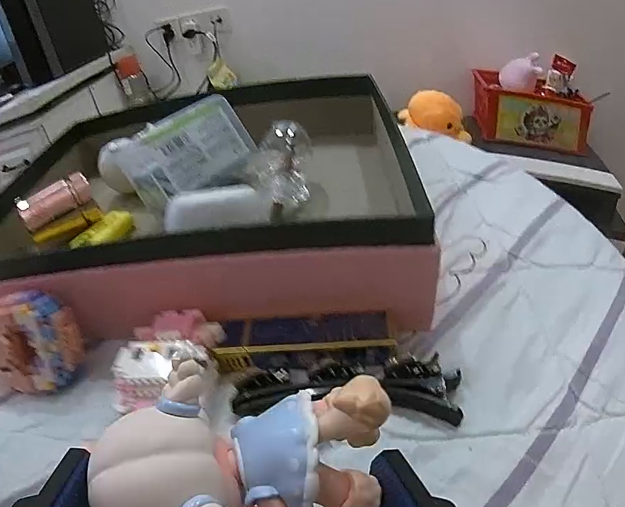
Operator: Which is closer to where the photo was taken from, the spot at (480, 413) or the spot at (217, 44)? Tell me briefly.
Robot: The spot at (480, 413) is nearer the lens.
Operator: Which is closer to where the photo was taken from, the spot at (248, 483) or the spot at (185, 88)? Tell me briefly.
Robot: The spot at (248, 483) is nearer the lens.
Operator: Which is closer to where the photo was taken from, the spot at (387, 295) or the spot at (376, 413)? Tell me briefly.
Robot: The spot at (376, 413) is nearer the lens.
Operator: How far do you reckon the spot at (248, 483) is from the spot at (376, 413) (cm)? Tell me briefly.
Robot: Around 3.4 cm, point to point.
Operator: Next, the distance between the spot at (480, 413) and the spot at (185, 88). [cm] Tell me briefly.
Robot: Around 145.0 cm.
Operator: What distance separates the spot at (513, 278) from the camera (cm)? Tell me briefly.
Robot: It's roughly 21.5 cm from the lens.
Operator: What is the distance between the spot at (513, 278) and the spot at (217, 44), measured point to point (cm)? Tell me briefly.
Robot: About 132.2 cm.
